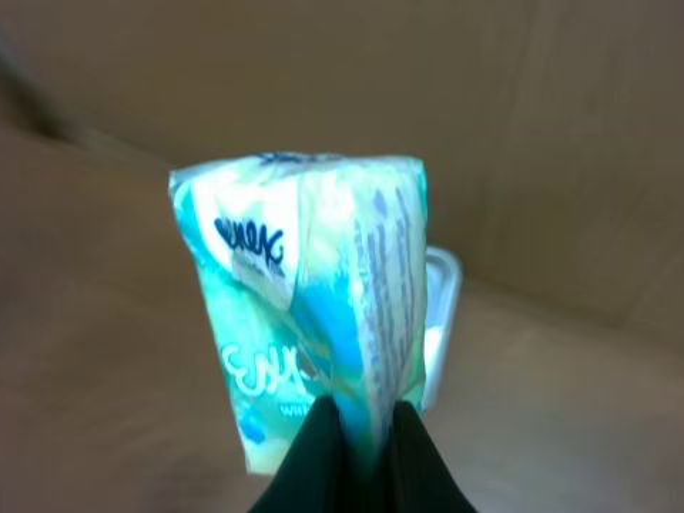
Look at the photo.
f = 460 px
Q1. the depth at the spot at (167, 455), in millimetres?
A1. 391 millimetres

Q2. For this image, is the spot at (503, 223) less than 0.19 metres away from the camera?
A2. No

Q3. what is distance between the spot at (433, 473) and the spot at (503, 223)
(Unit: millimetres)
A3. 335 millimetres

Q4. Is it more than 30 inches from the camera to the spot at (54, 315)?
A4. No

